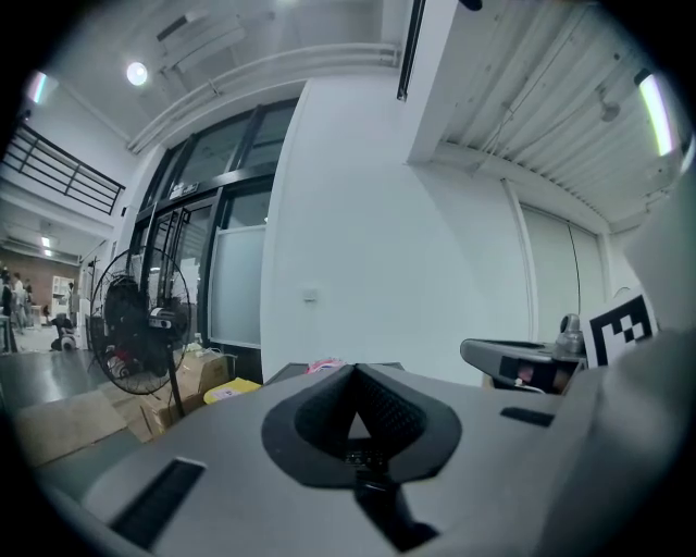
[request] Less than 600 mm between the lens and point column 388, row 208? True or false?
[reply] False.
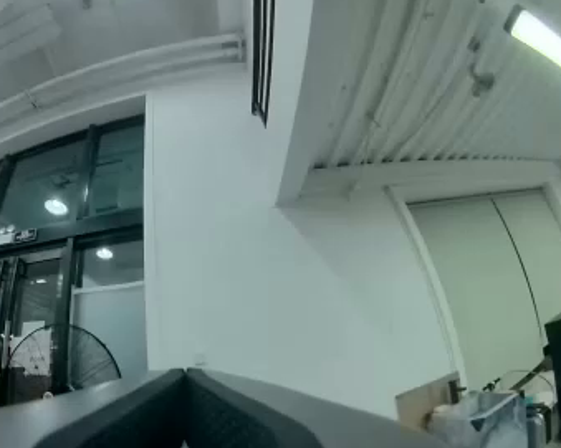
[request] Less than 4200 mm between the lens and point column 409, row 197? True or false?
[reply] True.
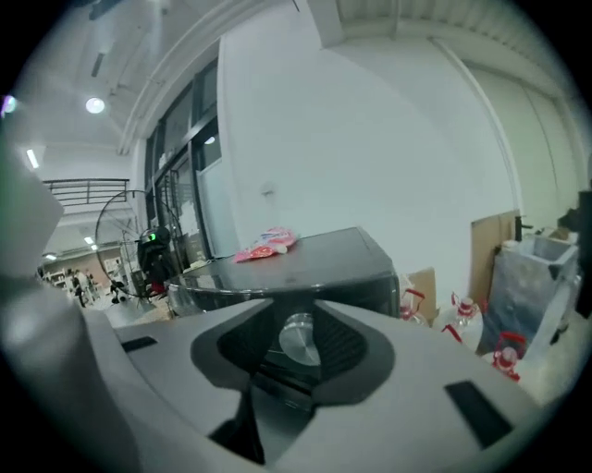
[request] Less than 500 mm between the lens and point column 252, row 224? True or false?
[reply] False.
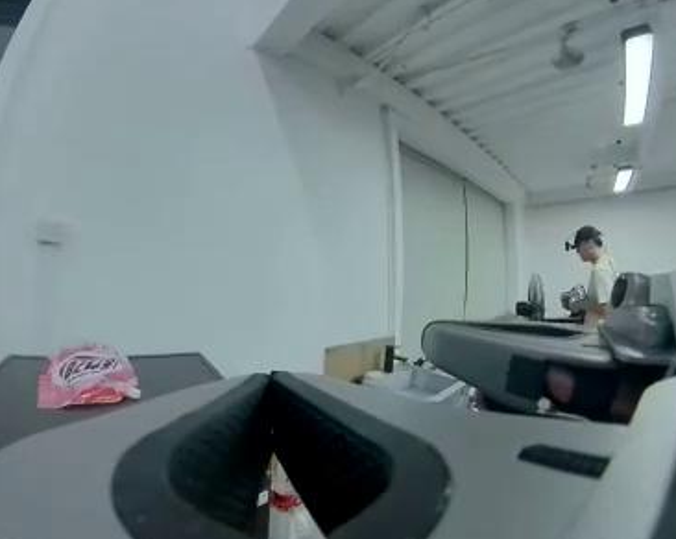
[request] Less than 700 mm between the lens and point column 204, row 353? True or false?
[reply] False.
